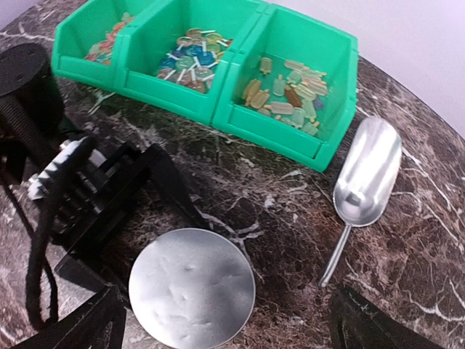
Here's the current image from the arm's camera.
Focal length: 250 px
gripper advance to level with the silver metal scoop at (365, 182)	14 centimeters
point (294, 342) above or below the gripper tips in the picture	below
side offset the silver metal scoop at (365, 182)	14 centimeters right
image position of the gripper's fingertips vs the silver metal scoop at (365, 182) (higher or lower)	lower
